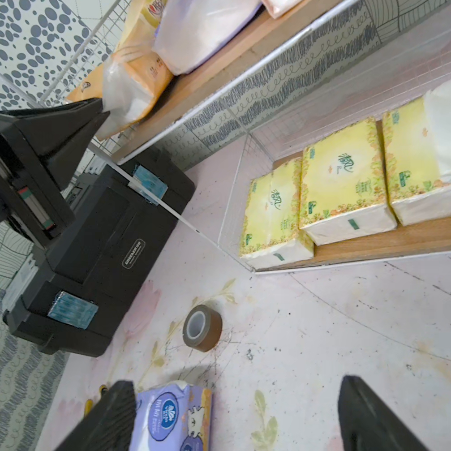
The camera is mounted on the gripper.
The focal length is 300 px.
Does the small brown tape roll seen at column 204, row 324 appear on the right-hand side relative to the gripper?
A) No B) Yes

A)

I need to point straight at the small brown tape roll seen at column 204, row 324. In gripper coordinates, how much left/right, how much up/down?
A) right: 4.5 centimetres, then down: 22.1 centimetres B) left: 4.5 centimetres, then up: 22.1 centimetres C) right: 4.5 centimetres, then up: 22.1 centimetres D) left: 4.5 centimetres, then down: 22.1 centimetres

D)

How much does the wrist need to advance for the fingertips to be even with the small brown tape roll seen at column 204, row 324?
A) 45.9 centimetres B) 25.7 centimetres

B)

